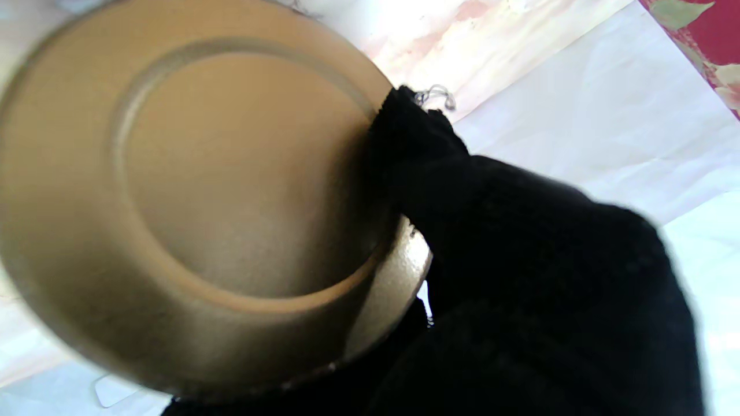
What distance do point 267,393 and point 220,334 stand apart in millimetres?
16

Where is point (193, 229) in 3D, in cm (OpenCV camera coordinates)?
(-3.7, 0.5, 6.4)

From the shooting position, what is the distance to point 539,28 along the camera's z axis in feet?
0.932

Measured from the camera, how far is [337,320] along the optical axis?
0.077 m

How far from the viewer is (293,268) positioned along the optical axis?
75 mm

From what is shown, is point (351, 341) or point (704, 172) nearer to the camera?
point (351, 341)

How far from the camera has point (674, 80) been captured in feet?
1.254

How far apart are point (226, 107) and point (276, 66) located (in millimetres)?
18

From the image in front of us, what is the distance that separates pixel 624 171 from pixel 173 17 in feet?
1.498

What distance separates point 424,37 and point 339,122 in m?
0.129

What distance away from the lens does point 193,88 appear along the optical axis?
68 millimetres

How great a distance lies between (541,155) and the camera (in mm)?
400

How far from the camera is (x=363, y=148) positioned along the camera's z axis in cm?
9.3

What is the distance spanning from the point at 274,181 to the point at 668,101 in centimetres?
50.2

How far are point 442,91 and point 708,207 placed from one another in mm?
336

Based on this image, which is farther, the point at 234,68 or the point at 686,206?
the point at 686,206

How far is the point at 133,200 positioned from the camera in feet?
0.191

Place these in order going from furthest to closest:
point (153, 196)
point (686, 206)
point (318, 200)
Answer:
point (686, 206), point (318, 200), point (153, 196)

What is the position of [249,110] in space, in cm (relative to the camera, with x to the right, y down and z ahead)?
(-3.0, -2.2, 7.5)

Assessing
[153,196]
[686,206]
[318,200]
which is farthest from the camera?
[686,206]

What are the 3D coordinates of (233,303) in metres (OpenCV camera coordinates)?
(-0.030, 0.020, 0.065)

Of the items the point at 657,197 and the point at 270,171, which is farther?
the point at 657,197

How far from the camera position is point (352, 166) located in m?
0.090
